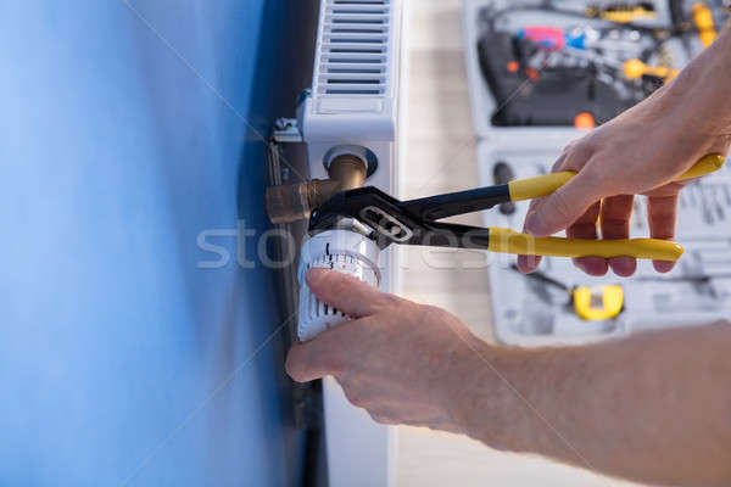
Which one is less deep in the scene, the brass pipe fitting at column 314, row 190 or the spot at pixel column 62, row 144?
spot at pixel column 62, row 144
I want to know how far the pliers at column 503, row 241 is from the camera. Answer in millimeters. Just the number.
617
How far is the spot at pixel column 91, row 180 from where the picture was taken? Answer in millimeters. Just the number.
416
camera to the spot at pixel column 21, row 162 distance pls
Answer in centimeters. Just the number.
37.9
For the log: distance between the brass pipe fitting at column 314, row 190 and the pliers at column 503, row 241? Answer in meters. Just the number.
0.131
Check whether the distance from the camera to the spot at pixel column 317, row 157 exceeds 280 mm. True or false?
true
